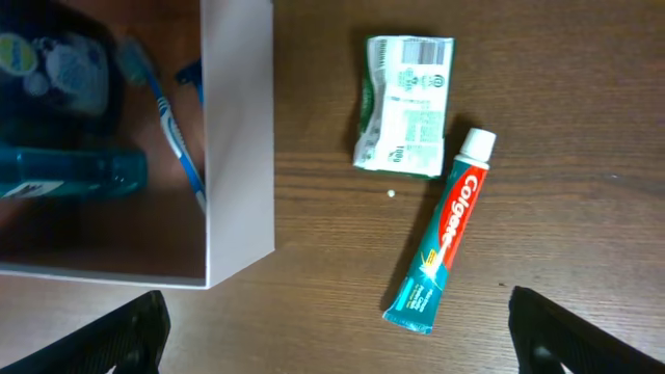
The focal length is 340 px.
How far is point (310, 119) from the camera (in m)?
0.256
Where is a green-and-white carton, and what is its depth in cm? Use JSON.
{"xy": [403, 102], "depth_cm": 21.1}
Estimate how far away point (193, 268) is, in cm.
23.0
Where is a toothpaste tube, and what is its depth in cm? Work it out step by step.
Location: (442, 245)
Edge pixels: (405, 327), (493, 134)
Apparent size = √((493 - 405)² + (327 - 134)²) = 212 px
Physical size ≈ 14.2 cm
Distance from the camera = focal length · physical size / apparent size = 340 · 14.2 / 212 = 22.8 cm
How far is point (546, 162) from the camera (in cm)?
22.1
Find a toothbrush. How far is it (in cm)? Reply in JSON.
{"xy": [171, 125], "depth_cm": 27.9}
